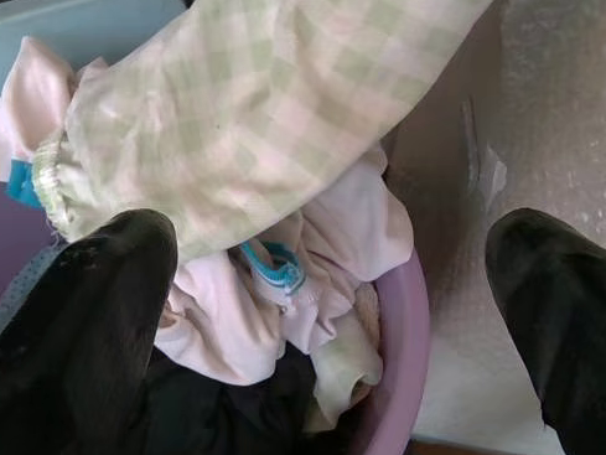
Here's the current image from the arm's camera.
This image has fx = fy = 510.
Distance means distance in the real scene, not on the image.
Next, the distance between point [523, 254] and point [187, 226]. Answer: 161mm.
Next, the distance between point [120, 102] and point [254, 88]. Answer: 72mm.
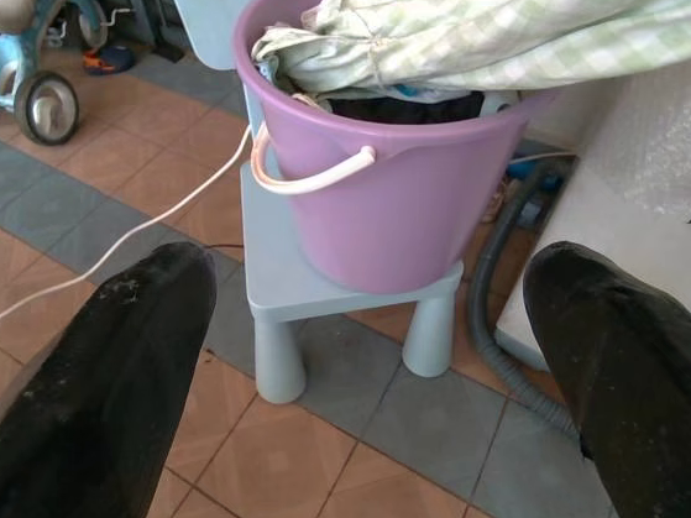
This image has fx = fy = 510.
Next, the distance between point [537, 216] and point [475, 87]. Answer: 765mm.
Next, the distance between point [372, 297] and point [577, 194]. Answer: 273mm.
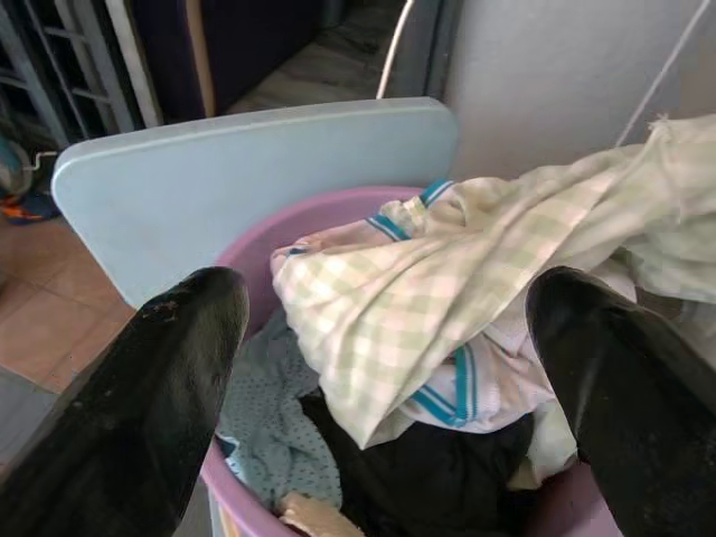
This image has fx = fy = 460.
Next, the distance between point [75, 170] and point [107, 162]. Answer: 25mm.
Next, the distance between point [445, 482] and point [28, 322]. Answer: 1005mm.
